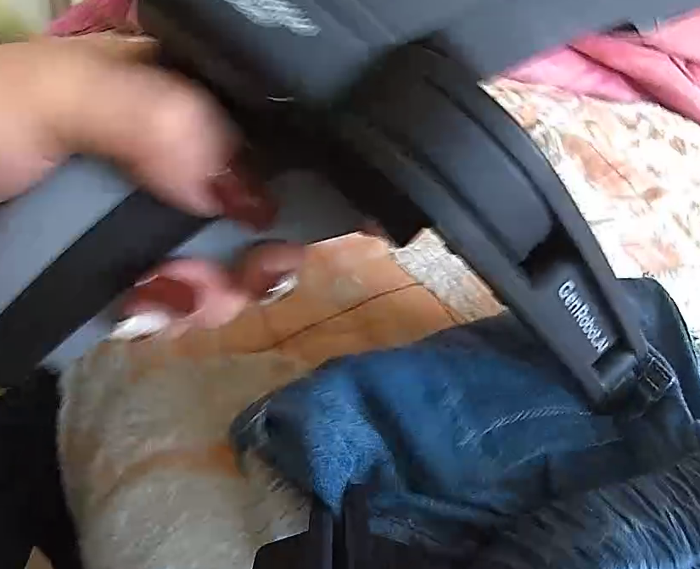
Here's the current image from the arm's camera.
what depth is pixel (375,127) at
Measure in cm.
7.4 cm
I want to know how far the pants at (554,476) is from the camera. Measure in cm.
13.2 cm
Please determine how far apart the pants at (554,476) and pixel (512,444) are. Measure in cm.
1.6 cm
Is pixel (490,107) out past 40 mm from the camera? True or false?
true
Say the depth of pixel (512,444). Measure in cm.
13.9 cm
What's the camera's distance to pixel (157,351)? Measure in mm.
230 mm
